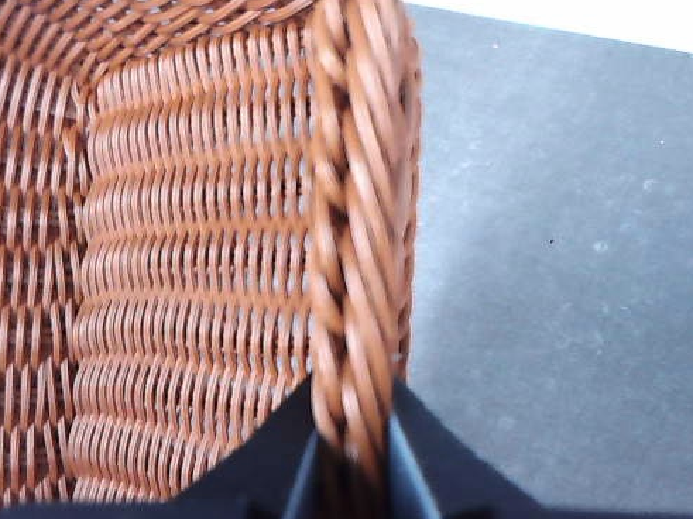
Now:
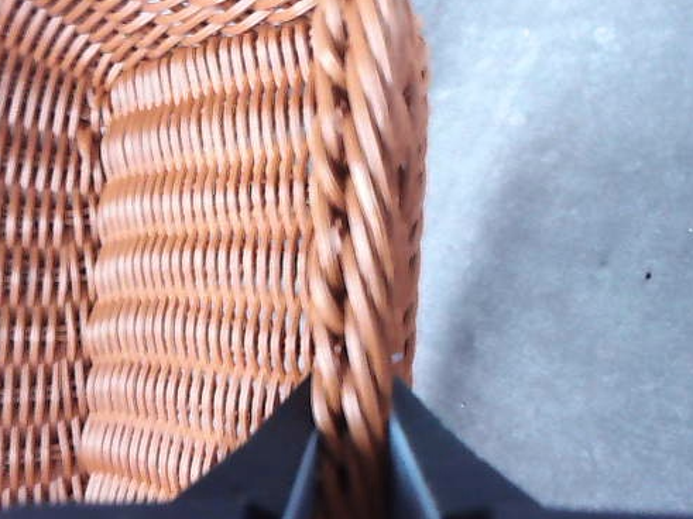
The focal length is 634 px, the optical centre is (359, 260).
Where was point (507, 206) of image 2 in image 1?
hidden
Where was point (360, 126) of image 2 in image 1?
moved
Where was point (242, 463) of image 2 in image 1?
on the gripper
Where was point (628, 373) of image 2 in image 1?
out of view
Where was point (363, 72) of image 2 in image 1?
moved
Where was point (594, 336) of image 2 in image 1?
hidden
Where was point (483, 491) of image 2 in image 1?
on the gripper
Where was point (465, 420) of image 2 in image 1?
out of view
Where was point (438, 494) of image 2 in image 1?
on the gripper
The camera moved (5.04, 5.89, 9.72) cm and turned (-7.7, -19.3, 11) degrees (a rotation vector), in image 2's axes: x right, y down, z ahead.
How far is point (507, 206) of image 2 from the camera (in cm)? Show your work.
In image 1: hidden, so can't triangulate
Estimated depth ≈ 40.2 cm
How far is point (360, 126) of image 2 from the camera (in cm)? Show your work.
In image 1: it moved, so can't triangulate
Estimated depth ≈ 10.6 cm
